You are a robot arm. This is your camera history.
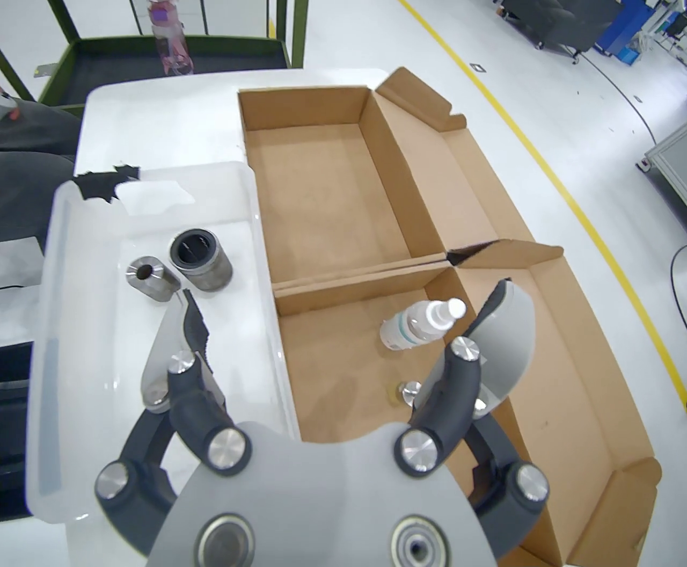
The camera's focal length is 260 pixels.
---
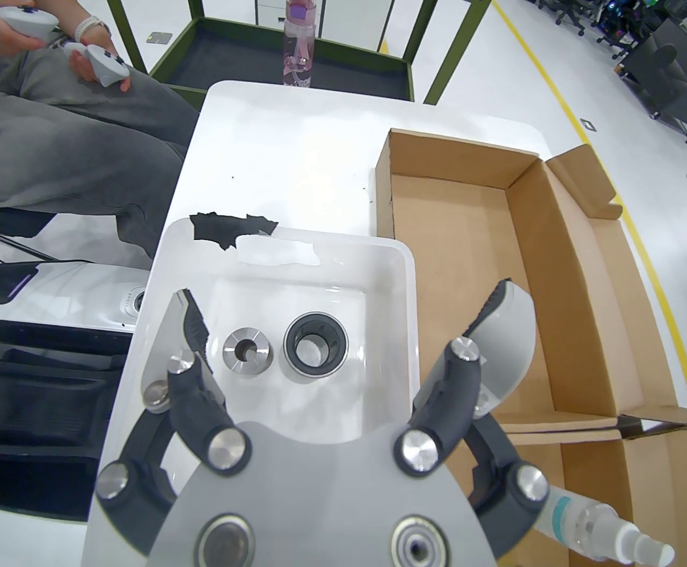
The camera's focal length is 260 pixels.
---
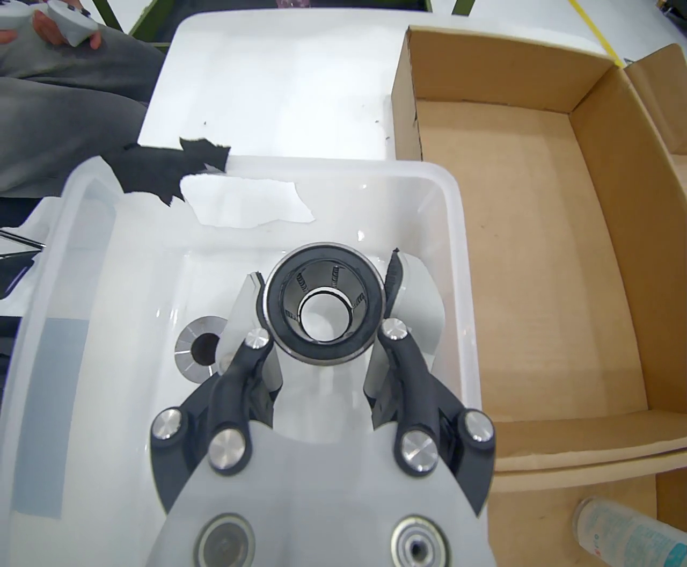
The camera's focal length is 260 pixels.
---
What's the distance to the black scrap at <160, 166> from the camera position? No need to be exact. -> 13 cm
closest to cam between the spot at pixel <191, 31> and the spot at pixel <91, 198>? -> The spot at pixel <91, 198>
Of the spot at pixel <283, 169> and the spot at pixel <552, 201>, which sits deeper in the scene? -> The spot at pixel <552, 201>
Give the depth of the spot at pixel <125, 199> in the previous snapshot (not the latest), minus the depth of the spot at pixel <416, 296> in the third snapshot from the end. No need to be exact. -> 12 cm
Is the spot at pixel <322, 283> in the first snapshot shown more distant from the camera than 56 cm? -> No
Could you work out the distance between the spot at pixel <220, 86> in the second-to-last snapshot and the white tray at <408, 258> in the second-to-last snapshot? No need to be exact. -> 43 cm
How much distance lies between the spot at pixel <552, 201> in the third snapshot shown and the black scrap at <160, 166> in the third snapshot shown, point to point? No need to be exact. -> 32 cm
